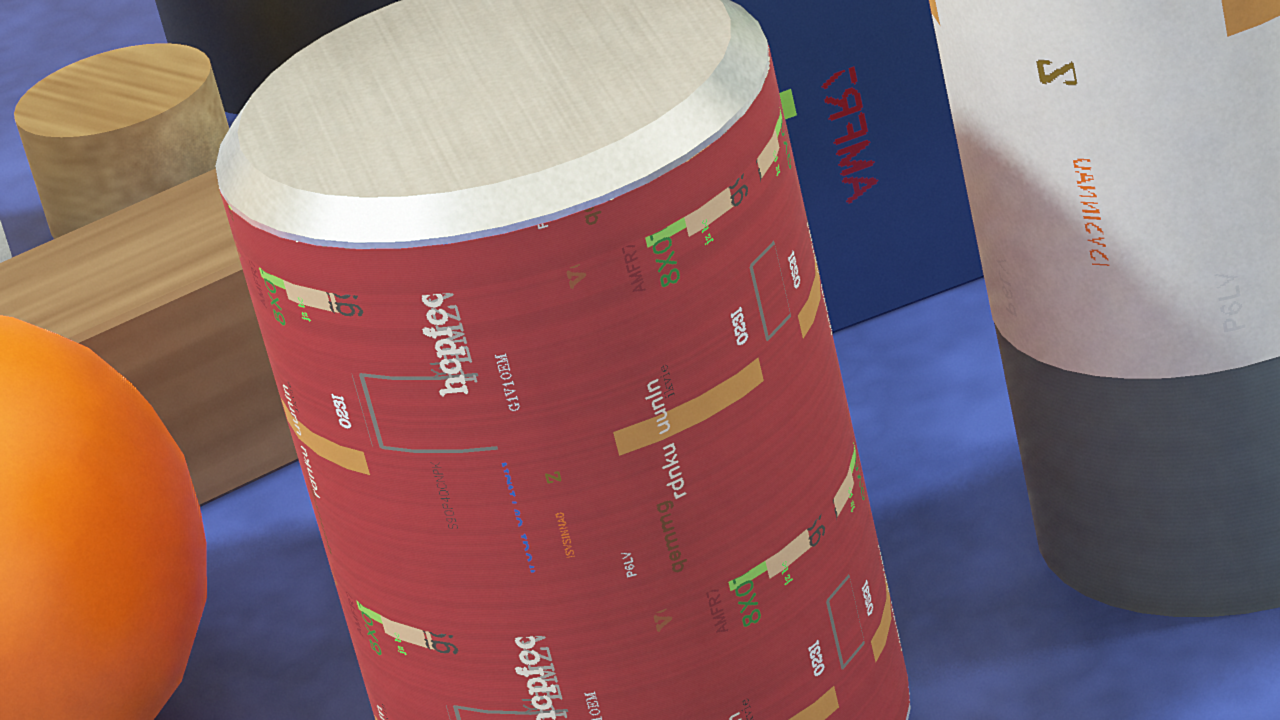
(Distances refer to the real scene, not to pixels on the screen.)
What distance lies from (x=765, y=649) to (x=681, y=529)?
0.94 inches

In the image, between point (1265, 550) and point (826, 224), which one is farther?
point (826, 224)

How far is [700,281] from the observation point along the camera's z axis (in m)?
0.526

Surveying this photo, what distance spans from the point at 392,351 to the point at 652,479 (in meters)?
0.037

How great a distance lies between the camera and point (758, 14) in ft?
2.186

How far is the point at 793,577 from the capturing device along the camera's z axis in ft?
1.805

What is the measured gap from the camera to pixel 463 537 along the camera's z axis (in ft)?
1.760

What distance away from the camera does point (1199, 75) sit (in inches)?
21.87

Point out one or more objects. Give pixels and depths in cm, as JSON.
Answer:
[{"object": "cylinder", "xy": [119, 130], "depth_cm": 77.1}]

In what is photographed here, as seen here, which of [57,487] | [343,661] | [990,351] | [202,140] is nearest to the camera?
[57,487]

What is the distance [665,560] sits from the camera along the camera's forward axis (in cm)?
53.8

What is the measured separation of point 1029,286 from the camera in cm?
58.4

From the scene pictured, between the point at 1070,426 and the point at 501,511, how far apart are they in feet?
0.325

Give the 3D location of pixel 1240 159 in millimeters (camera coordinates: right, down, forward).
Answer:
(81, -27, 562)

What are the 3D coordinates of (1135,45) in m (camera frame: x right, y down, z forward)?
(0.066, -0.042, 0.554)

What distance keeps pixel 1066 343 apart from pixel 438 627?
0.101m

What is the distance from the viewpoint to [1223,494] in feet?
1.924

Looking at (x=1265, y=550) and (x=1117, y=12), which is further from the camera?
(x=1265, y=550)
